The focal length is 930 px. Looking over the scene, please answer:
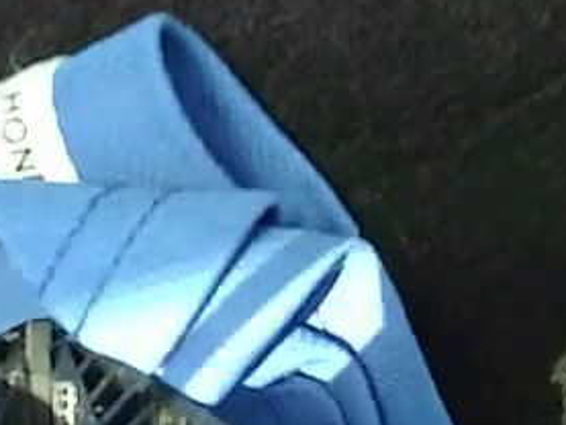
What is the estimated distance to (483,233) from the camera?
0.466 feet

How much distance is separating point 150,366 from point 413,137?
49 mm

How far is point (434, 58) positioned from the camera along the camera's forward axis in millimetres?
132

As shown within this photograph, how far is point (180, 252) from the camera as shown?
0.115m

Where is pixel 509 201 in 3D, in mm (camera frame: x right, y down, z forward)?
(32, -2, 141)

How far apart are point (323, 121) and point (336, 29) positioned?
0.013m

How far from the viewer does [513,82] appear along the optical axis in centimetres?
13.5

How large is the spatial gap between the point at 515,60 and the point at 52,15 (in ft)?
0.207

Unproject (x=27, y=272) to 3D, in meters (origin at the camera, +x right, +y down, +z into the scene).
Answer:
(-0.033, 0.008, 0.117)

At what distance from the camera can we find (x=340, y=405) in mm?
127

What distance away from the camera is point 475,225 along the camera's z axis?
0.141 m

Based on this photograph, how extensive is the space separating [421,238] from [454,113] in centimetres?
1.9

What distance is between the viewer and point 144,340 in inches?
4.55

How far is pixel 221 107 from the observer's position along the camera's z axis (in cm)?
12.4
